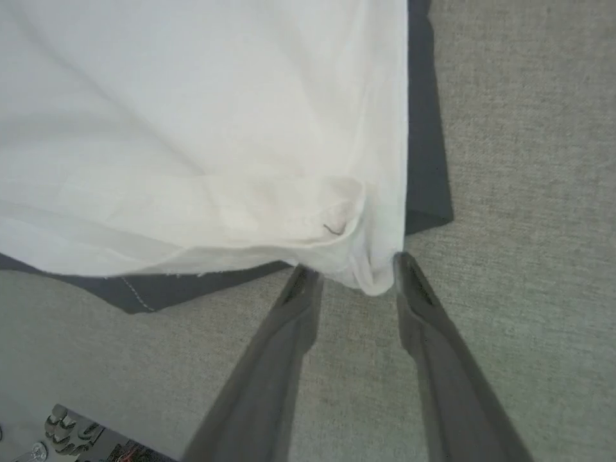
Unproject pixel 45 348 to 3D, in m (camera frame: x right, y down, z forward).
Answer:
(-0.159, 0.072, 0.205)

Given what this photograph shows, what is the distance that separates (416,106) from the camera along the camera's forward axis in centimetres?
9.8

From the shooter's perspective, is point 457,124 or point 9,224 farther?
point 9,224

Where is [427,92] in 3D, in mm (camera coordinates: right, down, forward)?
(39, -45, 98)

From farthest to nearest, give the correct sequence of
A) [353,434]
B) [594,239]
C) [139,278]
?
[139,278], [353,434], [594,239]

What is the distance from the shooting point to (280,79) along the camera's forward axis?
0.119 metres

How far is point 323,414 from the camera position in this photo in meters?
0.123

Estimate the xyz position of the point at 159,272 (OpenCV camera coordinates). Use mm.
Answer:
(-61, 17, 137)

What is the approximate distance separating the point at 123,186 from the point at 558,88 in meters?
0.174

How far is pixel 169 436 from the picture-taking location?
170mm

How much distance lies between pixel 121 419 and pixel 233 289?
0.116 m

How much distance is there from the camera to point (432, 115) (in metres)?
0.099

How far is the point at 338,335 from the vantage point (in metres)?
0.120

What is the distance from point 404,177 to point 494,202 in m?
0.032

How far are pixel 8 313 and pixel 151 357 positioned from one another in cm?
12.0

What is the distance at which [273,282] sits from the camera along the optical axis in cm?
13.2

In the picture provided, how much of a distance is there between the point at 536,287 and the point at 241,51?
0.137 metres

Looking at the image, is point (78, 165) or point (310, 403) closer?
point (310, 403)

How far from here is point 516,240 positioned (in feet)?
0.314

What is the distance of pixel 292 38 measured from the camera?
0.116 meters

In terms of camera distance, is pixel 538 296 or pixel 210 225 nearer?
pixel 538 296

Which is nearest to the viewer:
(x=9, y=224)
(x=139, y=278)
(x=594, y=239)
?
(x=594, y=239)

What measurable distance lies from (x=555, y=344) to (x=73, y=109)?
0.221 metres
